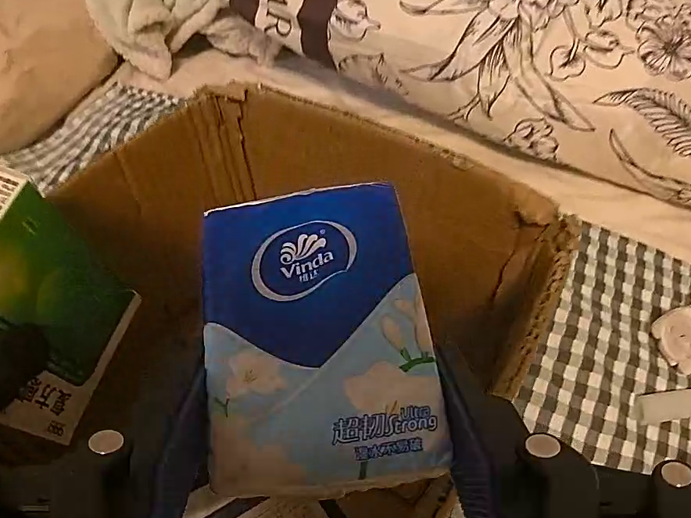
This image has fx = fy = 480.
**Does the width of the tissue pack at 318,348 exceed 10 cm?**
no

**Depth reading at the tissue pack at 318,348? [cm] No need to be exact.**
Somewhere near 10 cm.

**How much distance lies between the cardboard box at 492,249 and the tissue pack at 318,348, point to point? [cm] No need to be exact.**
Around 16 cm, point to point.

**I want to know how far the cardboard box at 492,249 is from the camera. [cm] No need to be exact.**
It's about 23 cm away.

